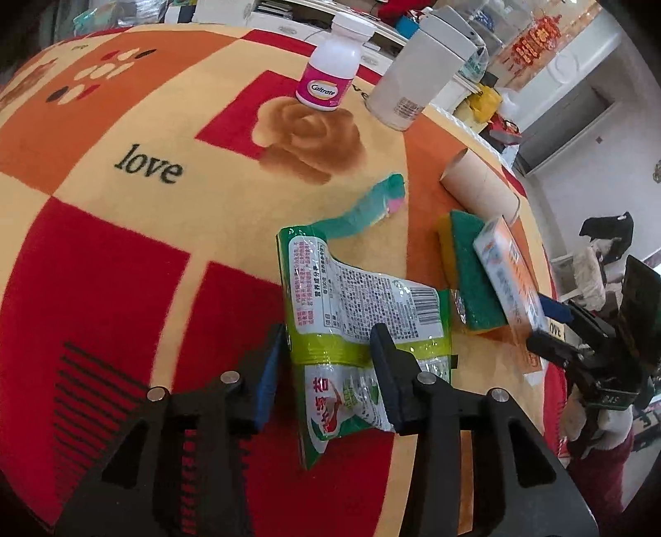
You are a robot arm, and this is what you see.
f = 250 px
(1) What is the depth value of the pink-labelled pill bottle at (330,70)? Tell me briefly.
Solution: 19.0 cm.
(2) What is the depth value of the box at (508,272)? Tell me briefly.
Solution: 15.7 cm.
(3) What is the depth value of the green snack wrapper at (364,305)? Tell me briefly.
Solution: 12.3 cm.
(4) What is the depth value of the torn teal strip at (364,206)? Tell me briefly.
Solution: 18.5 cm.
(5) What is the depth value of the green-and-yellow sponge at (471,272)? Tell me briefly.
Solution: 17.5 cm.
